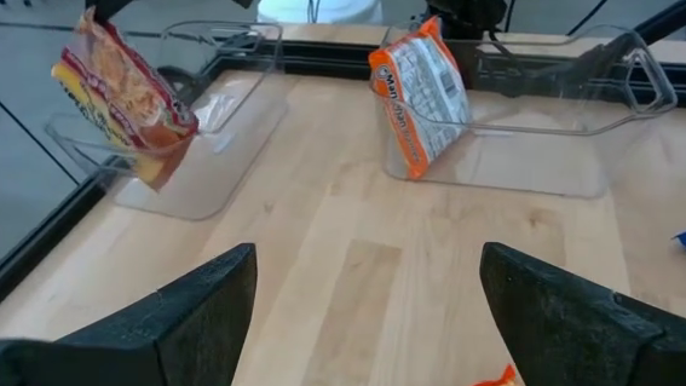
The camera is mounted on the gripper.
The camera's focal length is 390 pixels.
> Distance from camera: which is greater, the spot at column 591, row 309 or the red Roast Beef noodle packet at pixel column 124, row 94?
the red Roast Beef noodle packet at pixel column 124, row 94
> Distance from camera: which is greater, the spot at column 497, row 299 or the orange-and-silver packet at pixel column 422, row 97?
the orange-and-silver packet at pixel column 422, row 97
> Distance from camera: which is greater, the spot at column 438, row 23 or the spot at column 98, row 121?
the spot at column 438, row 23
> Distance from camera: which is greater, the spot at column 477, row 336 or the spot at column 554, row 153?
the spot at column 554, row 153
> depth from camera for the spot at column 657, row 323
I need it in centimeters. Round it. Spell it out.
six centimetres
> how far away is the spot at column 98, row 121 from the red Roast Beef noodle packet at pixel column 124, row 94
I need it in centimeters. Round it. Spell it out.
four centimetres
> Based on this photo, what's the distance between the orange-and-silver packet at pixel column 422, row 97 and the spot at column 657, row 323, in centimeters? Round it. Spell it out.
thirty-seven centimetres
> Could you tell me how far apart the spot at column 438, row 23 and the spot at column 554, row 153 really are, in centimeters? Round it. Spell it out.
nineteen centimetres
